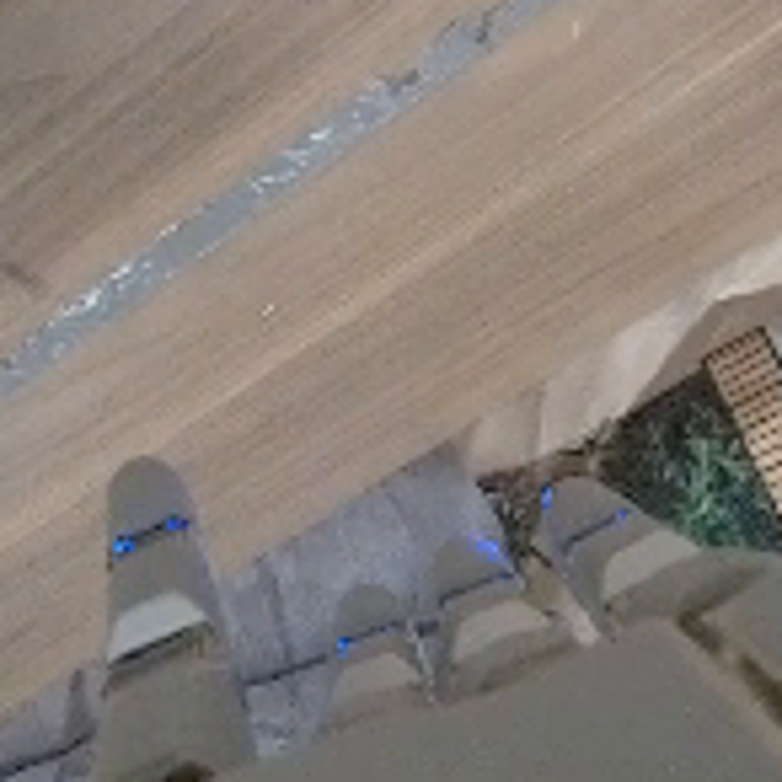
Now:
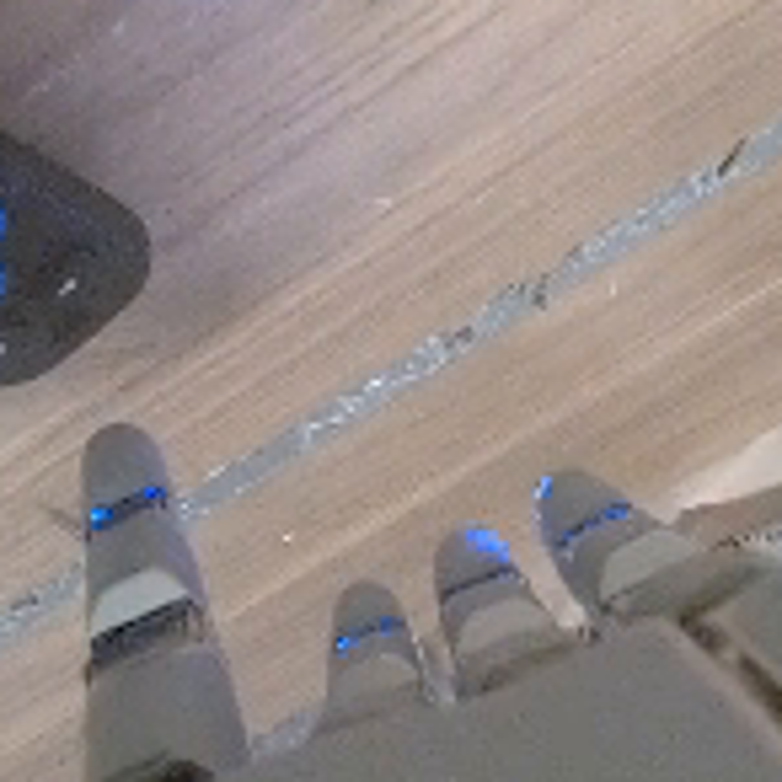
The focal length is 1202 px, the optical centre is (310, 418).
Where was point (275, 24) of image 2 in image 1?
out of view
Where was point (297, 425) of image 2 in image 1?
[246, 178]
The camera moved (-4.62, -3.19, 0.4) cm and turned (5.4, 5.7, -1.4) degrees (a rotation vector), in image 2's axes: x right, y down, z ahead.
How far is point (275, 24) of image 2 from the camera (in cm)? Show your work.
In image 1: out of view, so can't triangulate
Depth by eye ≈ 20.2 cm
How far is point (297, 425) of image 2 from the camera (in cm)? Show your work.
In image 1: (246, 178)
Lens distortion: small, but non-square pixels can throw off triangulation
Depth by eye ≈ 32.8 cm
